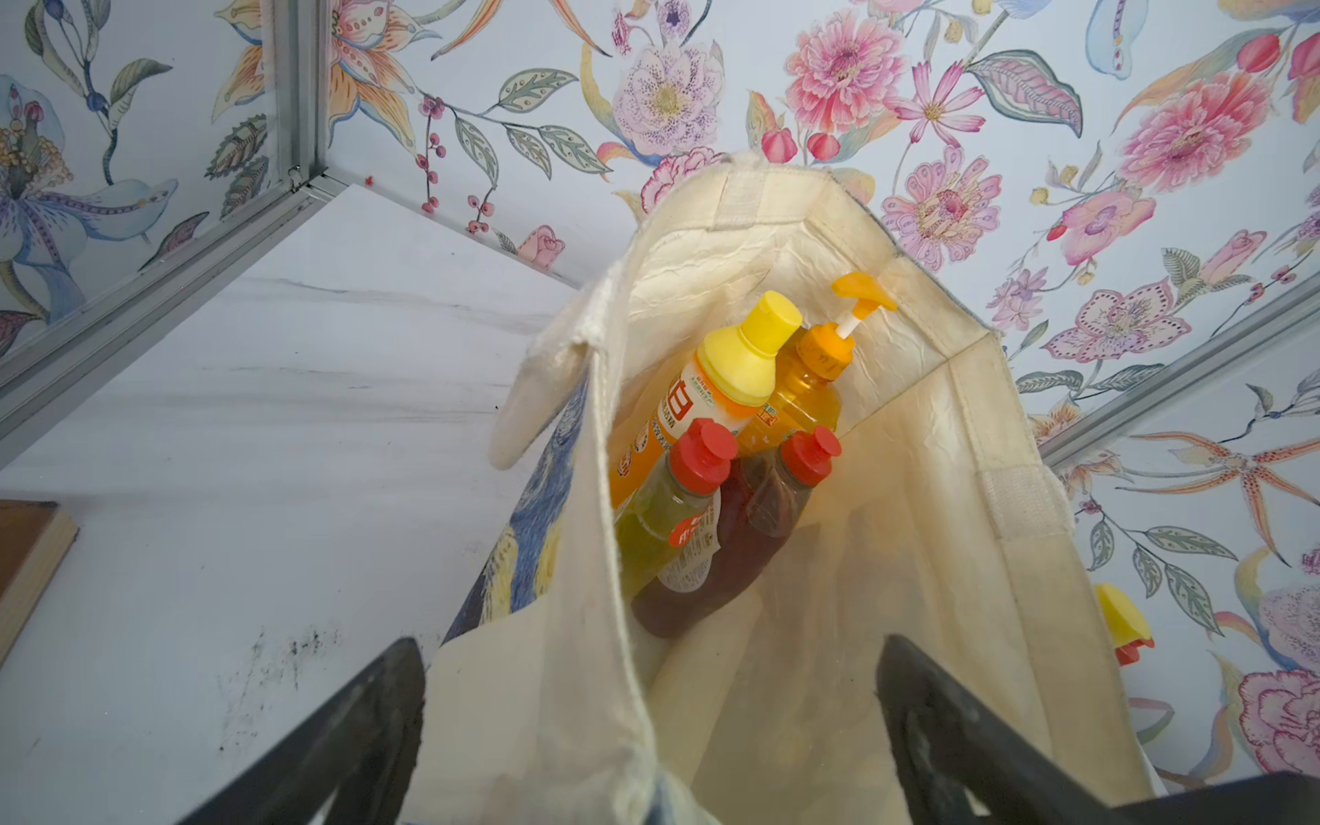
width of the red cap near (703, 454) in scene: 0.028 metres
